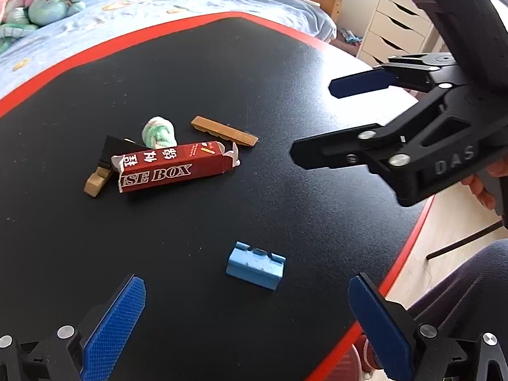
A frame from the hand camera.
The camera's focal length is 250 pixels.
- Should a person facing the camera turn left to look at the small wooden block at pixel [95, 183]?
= no
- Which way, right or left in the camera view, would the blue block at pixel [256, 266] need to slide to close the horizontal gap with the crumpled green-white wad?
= left
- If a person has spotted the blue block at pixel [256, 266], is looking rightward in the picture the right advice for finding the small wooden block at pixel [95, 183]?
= no
